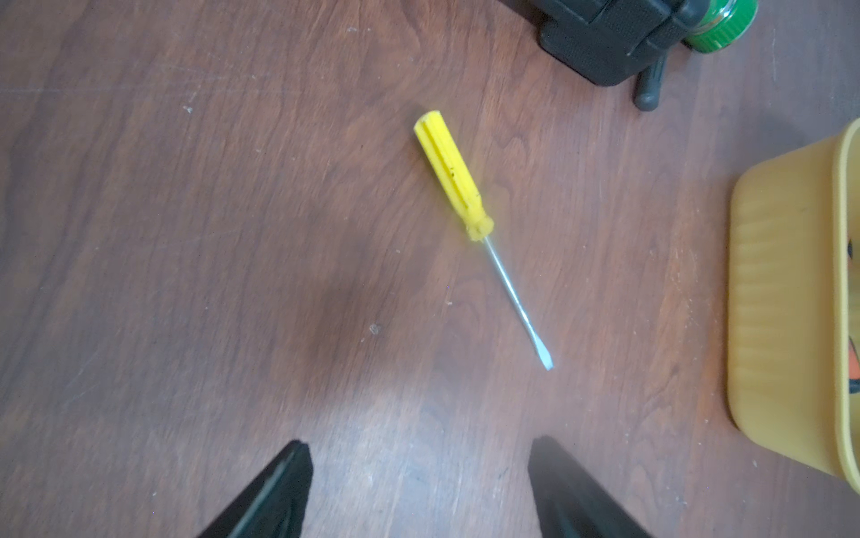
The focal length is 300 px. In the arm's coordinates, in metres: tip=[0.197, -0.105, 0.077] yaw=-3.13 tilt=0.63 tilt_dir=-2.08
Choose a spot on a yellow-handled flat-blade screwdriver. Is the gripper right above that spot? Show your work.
Yellow-handled flat-blade screwdriver: at (431, 129)
Spot straight below the gripper: (380, 384)
Offset right in the image: about 0.023 m
Offset up in the image: about 0.127 m
Image right, in the arm's axes = (cos(yaw), sin(yaw)) = (cos(-3.13), sin(-3.13)) = (-1.000, -0.012)
Image up, in the arm's axes = (-sin(yaw), cos(yaw)) = (0.012, -1.000)
Move = offset right * image right + offset up * image up = 0.023 * (-1.000, -0.012) + 0.127 * (0.012, -1.000) = (-0.021, -0.127) m
New position = tip + move = (0.197, -0.105) + (-0.021, -0.127) = (0.176, -0.232) m
Distance to move = sqrt((-0.021)^2 + (-0.127)^2) = 0.129 m
Lined up (within 0.02 m)? 0.129 >= 0.02, so no
